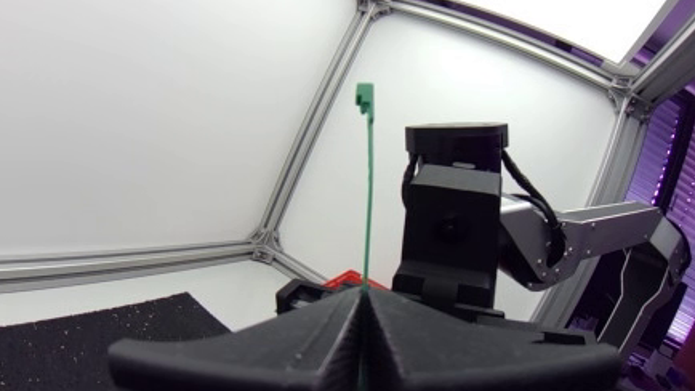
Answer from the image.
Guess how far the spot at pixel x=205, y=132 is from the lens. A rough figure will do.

0.66 m

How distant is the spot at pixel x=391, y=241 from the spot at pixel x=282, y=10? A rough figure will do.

0.58 m

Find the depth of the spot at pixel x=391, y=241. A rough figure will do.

0.86 m

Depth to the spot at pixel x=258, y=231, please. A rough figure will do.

0.95 m

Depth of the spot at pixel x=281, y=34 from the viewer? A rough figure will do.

0.71 m

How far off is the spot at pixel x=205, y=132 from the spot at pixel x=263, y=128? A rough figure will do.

0.17 m

